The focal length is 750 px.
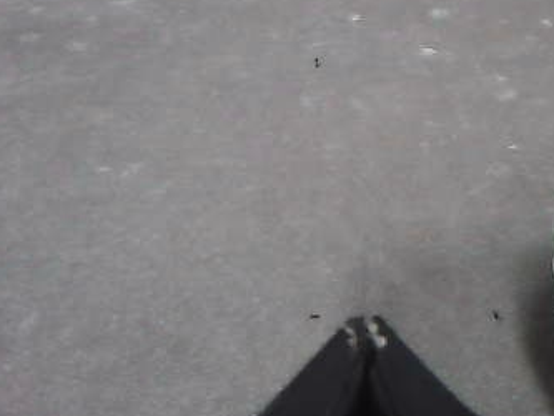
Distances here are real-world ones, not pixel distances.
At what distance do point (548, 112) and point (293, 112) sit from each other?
0.495ft

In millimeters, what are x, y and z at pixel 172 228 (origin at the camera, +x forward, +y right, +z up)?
(365, -49, -10)

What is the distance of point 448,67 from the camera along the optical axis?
49.0 cm

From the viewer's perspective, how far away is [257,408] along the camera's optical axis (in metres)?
0.27

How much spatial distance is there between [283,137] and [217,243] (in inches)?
3.97

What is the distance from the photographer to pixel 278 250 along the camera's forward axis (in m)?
0.34

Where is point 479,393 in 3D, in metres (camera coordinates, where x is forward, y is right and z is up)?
(0.266, 0.073, -0.067)

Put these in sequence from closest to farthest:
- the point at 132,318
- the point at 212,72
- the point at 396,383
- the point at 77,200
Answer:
the point at 396,383, the point at 132,318, the point at 77,200, the point at 212,72

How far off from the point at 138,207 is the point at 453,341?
172 mm

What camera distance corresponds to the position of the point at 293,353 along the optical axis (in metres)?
0.29

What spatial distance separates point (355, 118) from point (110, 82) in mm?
168

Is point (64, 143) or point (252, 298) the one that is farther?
point (64, 143)

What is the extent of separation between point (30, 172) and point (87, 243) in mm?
78

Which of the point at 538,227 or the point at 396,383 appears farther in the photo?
the point at 538,227

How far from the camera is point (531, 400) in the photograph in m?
0.26

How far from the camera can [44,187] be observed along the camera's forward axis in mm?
404

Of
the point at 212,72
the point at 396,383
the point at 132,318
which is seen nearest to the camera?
the point at 396,383

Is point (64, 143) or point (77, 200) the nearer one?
point (77, 200)

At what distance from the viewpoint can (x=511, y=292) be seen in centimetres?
30.8

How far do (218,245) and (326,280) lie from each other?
0.187ft

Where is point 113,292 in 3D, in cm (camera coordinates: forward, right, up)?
(33.1, -6.8, -3.5)

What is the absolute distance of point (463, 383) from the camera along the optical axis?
27.1 centimetres

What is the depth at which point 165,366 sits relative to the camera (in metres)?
0.29
